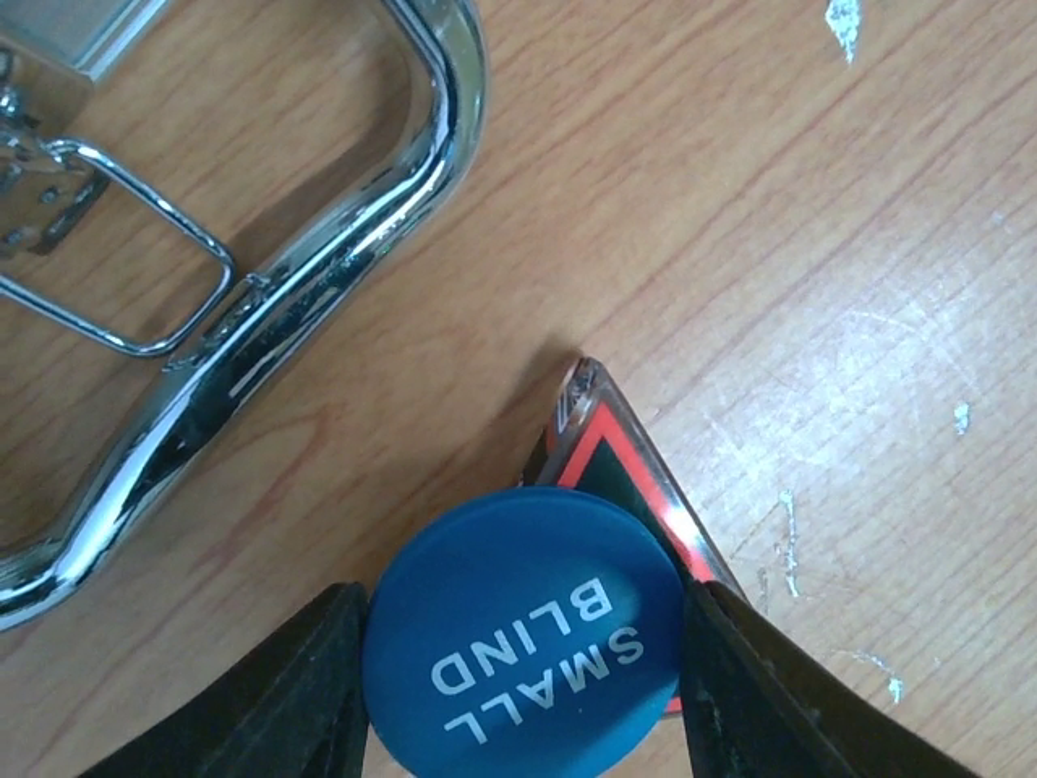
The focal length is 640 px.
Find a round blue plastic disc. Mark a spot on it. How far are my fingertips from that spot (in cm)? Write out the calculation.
Where the fingertips would meet: at (522, 623), depth ≈ 9.5 cm
Round blue plastic disc: at (524, 632), depth ≈ 8.5 cm
Forward = object depth − fingertip depth = 8.5 − 9.5 = -1.0 cm
Right of the fingertips ≈ 0.0 cm
Down from the fingertips ≈ -0.2 cm
Distance = √(forward² + right² + down²) = √((-1.0)² + 0.0² + (-0.2)²) = 1.0 cm
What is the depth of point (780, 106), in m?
0.095
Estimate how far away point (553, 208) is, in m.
0.093
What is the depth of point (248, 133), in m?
0.084
